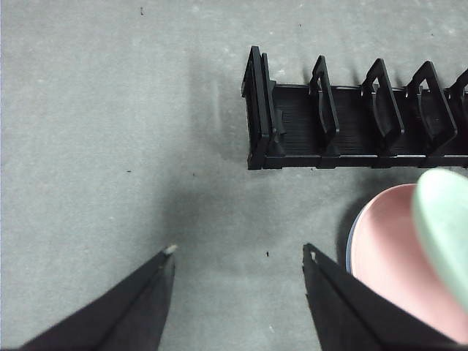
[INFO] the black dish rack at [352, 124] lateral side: Right.
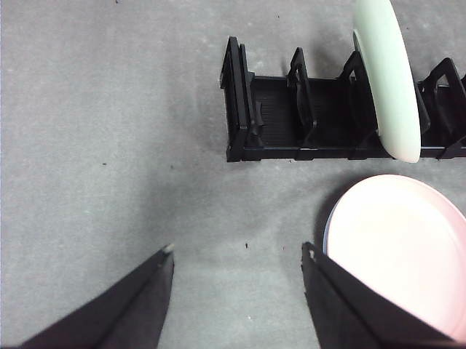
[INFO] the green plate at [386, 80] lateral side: Right.
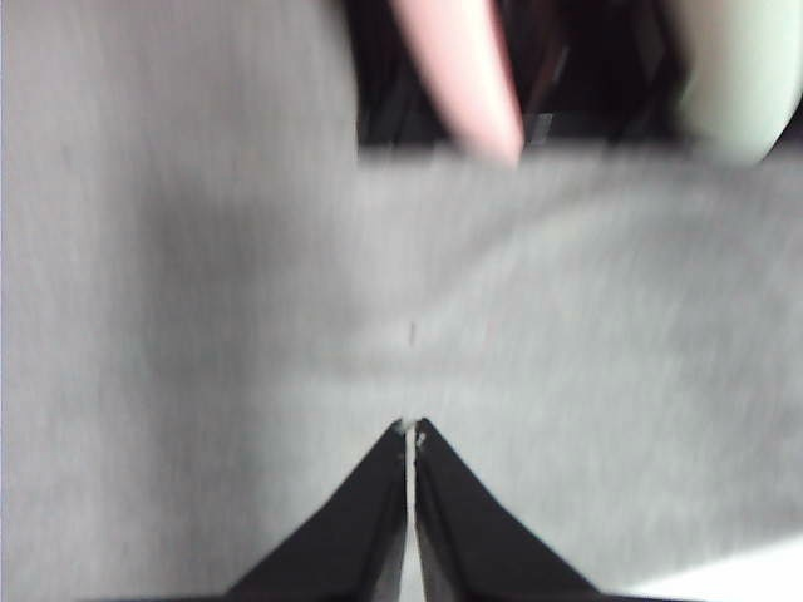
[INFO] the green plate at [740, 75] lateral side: Right.
